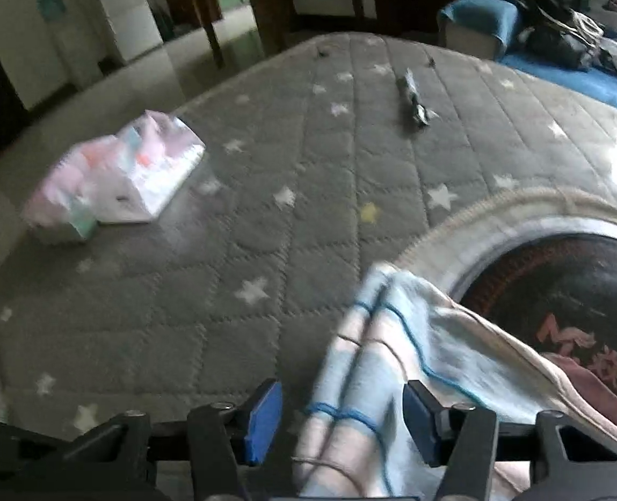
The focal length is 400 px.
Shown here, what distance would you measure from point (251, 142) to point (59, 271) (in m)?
0.252

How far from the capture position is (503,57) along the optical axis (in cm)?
113.7

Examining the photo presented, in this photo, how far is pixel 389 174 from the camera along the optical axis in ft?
1.121

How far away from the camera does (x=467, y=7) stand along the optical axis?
43.97 inches

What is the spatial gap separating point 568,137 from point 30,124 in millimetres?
4762

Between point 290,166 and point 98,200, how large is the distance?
0.201 metres

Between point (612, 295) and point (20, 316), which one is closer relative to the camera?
point (612, 295)

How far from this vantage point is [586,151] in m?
0.316

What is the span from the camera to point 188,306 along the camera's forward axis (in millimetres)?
290

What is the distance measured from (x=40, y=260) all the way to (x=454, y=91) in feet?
1.714

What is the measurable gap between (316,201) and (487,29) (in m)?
1.169

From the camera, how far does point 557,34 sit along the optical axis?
1.037 m

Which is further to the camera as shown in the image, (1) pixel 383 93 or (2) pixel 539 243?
(1) pixel 383 93

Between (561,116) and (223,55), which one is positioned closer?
(561,116)

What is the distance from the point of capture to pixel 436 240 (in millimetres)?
281

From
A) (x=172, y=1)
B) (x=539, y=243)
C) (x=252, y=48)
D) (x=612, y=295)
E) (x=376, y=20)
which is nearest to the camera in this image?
(x=612, y=295)

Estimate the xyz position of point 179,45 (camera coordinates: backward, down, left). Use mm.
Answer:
(-3512, -2082, 1326)

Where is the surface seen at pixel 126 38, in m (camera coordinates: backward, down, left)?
(-3.463, -2.263, 1.929)

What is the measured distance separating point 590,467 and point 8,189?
10.654ft

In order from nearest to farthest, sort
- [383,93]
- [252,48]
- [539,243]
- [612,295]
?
[612,295], [539,243], [383,93], [252,48]

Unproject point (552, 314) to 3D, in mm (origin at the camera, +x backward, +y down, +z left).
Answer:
(-224, 39, -160)

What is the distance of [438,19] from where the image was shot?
1.176m

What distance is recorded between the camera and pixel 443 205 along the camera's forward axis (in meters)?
0.303
